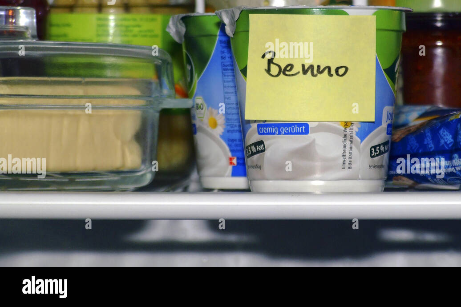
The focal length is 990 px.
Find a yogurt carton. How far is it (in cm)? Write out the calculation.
Pixel: (320, 140)
Opposite edges: (306, 190), (343, 8)
Size in pixels = sqrt((343 - 306)**2 + (190 - 8)**2) = 186 px
True size ~ 7.7 cm
Depth = focal length * true size / size in pixels = 990 * 7.7 / 186 = 41.0 cm
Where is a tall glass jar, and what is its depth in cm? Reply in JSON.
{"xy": [125, 13], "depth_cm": 46.7}
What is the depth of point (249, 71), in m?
0.412
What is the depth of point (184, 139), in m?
0.489
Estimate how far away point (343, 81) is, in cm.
40.6
